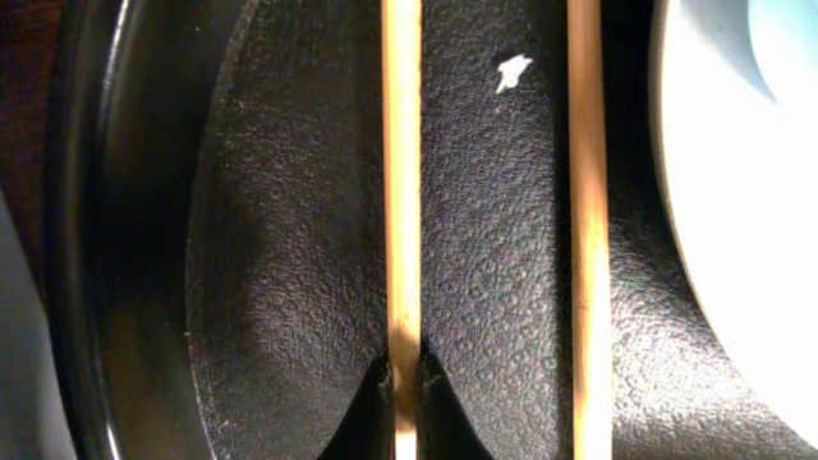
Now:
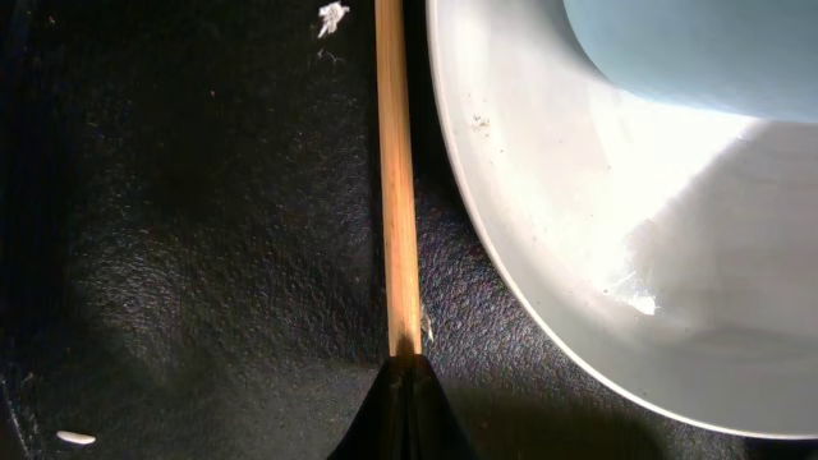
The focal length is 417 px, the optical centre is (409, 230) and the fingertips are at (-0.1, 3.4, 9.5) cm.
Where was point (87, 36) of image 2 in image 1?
[271, 115]
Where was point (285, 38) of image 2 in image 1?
[461, 97]
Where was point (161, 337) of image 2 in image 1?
[313, 363]
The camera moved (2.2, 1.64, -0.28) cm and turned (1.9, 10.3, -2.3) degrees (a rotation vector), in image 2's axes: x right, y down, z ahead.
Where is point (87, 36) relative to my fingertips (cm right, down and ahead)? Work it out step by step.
Same point in image 1: (271, 115)
Lens distortion: small
Without the rotation = (271, 115) rotated by (-1.9, -10.3, 2.3) degrees = (188, 114)
Shift in x = 188 - 87 = 101 px
Pixels from centre = 188 - 409 = -221 px
Depth = (focal length × move right - pixels from centre × move ahead) / shift = (417 × 2.2 - (-221) × (-0.28)) / 101 = (917.4 - 61.88) / 101 = 855.52 / 101 = 8.5 cm
Right of the camera = (x - centre x) × depth / focal length = (87 - 409) × 8.5 / 417 = -6.6 cm
Down from the camera = (y - centre y) × depth / focal length = (36 - 230) × 8.5 / 417 = -4.0 cm
From the fingertips = (right, down, depth) - fingertips = (-6.6, -4.0, 8.5) - (-0.1, 3.4, 9.5) = (-6.5, -7.4, -1.0) cm
Would the fingertips close on that exact spot? no
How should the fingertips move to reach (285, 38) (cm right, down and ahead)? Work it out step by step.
Same point in image 1: (461, 97)
Lens distortion: small
Without the rotation = (461, 97) rotated by (-1.9, -10.3, 2.3) degrees = (391, 114)
Shift in x = 391 - 285 = 106 px
Pixels from centre = 391 - 409 = -18 px
Depth = (focal length × move right - pixels from centre × move ahead) / shift = (417 × 2.2 - (-18) × (-0.28)) / 106 = (917.4 - 5.04) / 106 = 912.36 / 106 = 8.6 cm
Right of the camera = (x - centre x) × depth / focal length = (285 - 409) × 8.6 / 417 = -2.6 cm
Down from the camera = (y - centre y) × depth / focal length = (38 - 230) × 8.6 / 417 = -4.0 cm
From the fingertips = (right, down, depth) - fingertips = (-2.6, -4.0, 8.6) - (-0.1, 3.4, 9.5) = (-2.5, -7.4, -0.9) cm
Would the fingertips close on that exact spot? no
